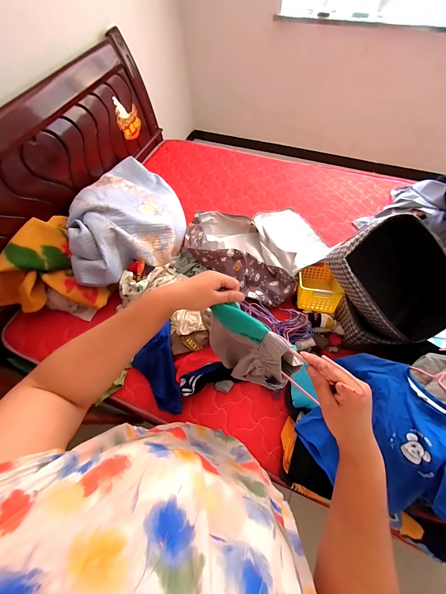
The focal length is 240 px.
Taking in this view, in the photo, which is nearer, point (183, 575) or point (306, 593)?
point (183, 575)

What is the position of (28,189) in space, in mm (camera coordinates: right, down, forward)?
(-906, -501, 1101)

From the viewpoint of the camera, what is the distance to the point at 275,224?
130.7 centimetres

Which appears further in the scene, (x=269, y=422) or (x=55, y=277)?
(x=55, y=277)

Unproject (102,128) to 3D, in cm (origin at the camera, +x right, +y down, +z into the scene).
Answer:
(-67.2, -94.0, 131.5)

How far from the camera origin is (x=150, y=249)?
1.20 meters

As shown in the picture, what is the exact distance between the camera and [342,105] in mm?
2026

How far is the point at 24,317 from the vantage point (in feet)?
3.72

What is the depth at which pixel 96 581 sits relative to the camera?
167 mm

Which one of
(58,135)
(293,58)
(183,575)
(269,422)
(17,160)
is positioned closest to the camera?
(183,575)

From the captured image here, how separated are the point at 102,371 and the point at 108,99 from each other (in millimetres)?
1585

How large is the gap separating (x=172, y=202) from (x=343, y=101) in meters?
1.83

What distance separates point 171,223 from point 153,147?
0.85 meters

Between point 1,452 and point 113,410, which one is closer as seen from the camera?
point 1,452

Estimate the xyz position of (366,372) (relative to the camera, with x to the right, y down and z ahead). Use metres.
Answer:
(0.453, 0.239, 0.745)

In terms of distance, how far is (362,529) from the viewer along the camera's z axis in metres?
0.28

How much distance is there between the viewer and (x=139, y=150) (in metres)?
1.60

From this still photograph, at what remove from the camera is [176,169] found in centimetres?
163.9

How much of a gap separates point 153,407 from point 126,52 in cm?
187.4

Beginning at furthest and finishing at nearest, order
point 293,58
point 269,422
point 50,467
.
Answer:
point 293,58 → point 269,422 → point 50,467

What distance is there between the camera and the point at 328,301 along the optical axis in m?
0.98

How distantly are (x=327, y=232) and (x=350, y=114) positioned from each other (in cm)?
151.3

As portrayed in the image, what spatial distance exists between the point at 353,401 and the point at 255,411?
0.72 m
